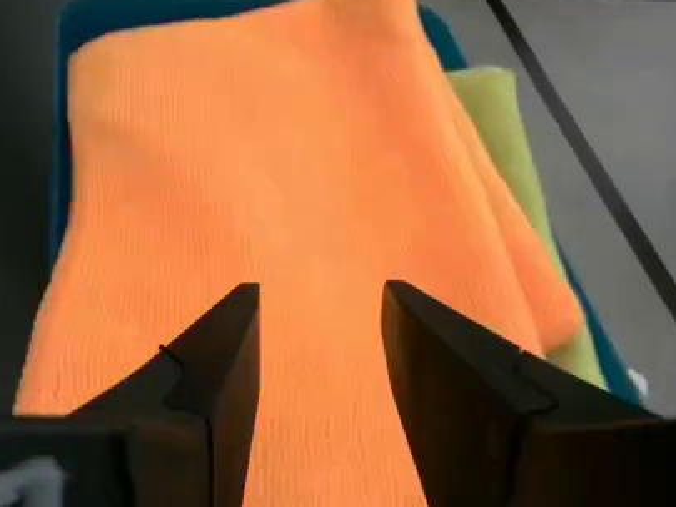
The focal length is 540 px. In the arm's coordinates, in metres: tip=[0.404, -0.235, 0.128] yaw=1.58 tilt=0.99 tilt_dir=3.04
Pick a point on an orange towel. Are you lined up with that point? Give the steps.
Orange towel: at (282, 165)
Where the gripper would land if lowered vertically: (278, 378)
Gap right in the image ≈ 0.002 m
Gap up in the image ≈ 0.075 m
Image right, in the arm's axes = (cos(yaw), sin(yaw)) = (cos(1.58), sin(1.58)) = (-0.009, 1.000)
Image up, in the arm's axes = (-sin(yaw), cos(yaw)) = (-1.000, -0.009)
Move = gap right × image right + gap up × image up = 0.002 × (-0.009, 1.000) + 0.075 × (-1.000, -0.009) = (-0.075, 0.001) m
Target = tip + move = (0.404, -0.235) + (-0.075, 0.001) = (0.329, -0.234) m
Length of the move = √((-0.075)² + 0.001²) = 0.075 m
Lined up (within 0.02 m)? 0.075 ≥ 0.02, so no
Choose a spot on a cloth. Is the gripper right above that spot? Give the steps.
Cloth: at (486, 85)
Where the gripper would land if lowered vertically: (278, 378)
Gap right in the image ≈ 0.086 m
Gap up in the image ≈ 0.124 m
Image right, in the arm's axes = (cos(yaw), sin(yaw)) = (cos(1.58), sin(1.58)) = (-0.009, 1.000)
Image up, in the arm's axes = (-sin(yaw), cos(yaw)) = (-1.000, -0.009)
Move = gap right × image right + gap up × image up = 0.086 × (-0.009, 1.000) + 0.124 × (-1.000, -0.009) = (-0.125, 0.085) m
Target = tip + move = (0.404, -0.235) + (-0.125, 0.085) = (0.279, -0.150) m
Length of the move = √((-0.125)² + 0.085²) = 0.151 m
Lined up (within 0.02 m)? 0.151 ≥ 0.02, so no
